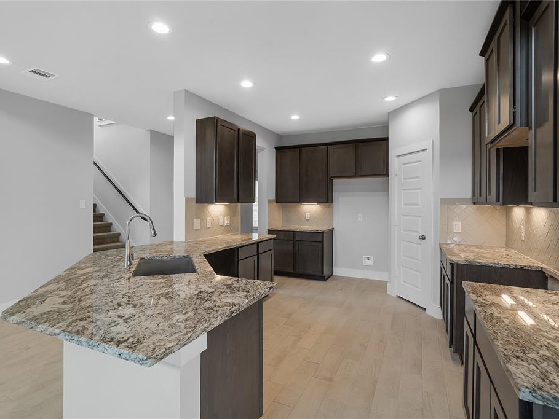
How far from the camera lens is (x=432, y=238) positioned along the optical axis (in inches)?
147

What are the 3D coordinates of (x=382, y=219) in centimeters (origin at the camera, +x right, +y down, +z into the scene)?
(182, 17, 540)

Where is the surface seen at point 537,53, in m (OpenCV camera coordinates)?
(1.23, -0.74, 1.47)

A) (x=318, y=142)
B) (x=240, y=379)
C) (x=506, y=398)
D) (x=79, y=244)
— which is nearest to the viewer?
(x=506, y=398)

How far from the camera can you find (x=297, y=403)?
6.81 ft

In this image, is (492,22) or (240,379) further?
(492,22)

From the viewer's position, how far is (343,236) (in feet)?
18.8

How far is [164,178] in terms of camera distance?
247 inches

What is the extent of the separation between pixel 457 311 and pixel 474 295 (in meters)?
1.20

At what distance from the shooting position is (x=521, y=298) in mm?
1496

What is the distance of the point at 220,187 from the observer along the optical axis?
3686 mm

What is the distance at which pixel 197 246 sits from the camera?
3.23 metres

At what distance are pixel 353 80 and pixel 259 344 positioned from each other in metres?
2.89

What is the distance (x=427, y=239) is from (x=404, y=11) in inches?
102

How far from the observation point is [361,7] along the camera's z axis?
2099 mm

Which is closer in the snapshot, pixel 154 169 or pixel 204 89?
pixel 204 89

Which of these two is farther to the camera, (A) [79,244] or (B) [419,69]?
(A) [79,244]

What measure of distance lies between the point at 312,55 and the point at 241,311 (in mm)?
2336

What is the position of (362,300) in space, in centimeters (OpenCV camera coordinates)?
(116, 128, 427)

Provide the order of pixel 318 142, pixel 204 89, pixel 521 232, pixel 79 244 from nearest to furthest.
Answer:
pixel 521 232, pixel 204 89, pixel 79 244, pixel 318 142

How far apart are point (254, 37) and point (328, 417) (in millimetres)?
2847

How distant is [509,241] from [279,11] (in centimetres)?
315

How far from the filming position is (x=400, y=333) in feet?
10.5
